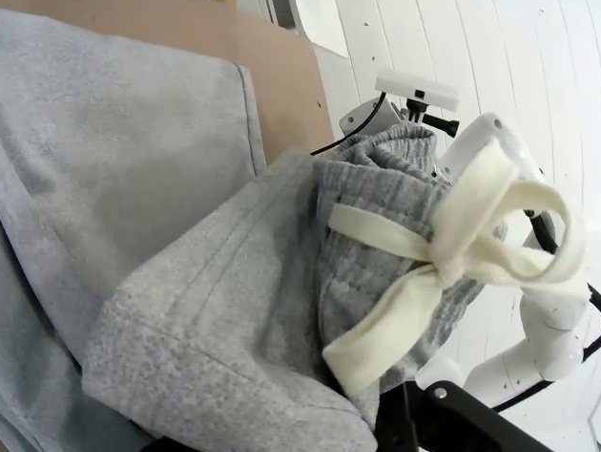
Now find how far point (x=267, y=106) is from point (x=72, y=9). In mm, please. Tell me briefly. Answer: A string stretched from point (x=72, y=9) to point (x=267, y=106) would measure 280 millimeters.
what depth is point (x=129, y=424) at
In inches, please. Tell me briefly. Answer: Looking through the camera, point (x=129, y=424) is about 6.2 inches away.
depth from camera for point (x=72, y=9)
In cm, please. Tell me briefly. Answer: The z-distance from the camera to point (x=72, y=9) is 14.8 centimeters.
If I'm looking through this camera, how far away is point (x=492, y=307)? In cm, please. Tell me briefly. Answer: Relative to the camera, point (x=492, y=307) sits at a depth of 165.9 centimeters.
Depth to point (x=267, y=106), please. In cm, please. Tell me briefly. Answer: Measured from the camera, point (x=267, y=106) is 41.0 centimeters away.
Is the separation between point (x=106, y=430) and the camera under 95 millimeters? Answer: no
